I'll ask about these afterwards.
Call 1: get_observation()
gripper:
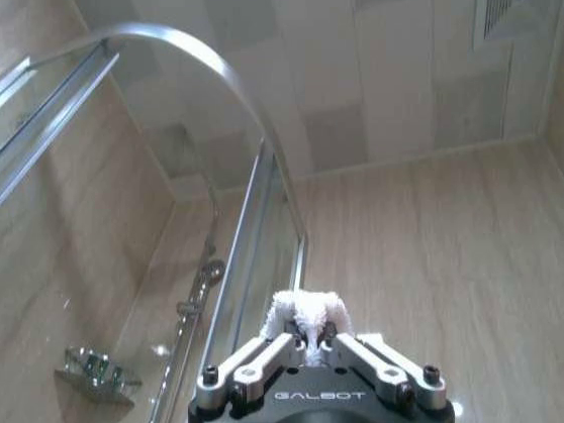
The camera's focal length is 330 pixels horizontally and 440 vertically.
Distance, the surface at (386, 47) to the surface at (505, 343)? 0.96 m.
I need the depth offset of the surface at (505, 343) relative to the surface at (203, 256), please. -0.66 m.
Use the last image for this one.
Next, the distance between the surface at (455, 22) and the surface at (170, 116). 1.33 m.
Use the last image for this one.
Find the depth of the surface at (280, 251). 1.32 m.
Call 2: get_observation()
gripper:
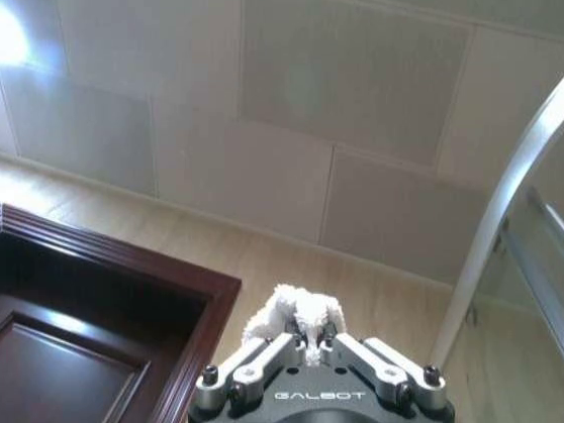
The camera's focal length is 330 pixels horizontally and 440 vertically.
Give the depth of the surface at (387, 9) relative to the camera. 0.84 m.
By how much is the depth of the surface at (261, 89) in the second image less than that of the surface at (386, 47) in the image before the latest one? 0.40 m.
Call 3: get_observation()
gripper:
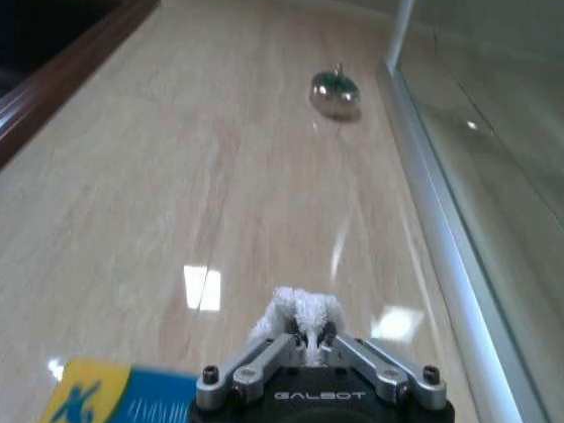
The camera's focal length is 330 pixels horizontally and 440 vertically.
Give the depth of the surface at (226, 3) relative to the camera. 0.86 m.
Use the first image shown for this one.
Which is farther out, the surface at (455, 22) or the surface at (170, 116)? The surface at (170, 116).
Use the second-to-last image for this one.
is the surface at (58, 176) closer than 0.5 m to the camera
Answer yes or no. No.
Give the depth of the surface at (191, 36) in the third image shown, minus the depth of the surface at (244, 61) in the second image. -0.27 m.
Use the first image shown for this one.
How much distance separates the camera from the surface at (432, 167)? 1.57 m.
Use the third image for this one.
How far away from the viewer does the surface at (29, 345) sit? 0.27 m.
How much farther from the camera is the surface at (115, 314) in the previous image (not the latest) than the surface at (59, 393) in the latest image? 0.75 m.
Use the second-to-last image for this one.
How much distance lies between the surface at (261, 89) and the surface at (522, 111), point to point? 0.70 m.
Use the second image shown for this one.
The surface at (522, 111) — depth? 0.83 m.
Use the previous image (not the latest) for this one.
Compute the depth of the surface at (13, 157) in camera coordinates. 1.32 m.
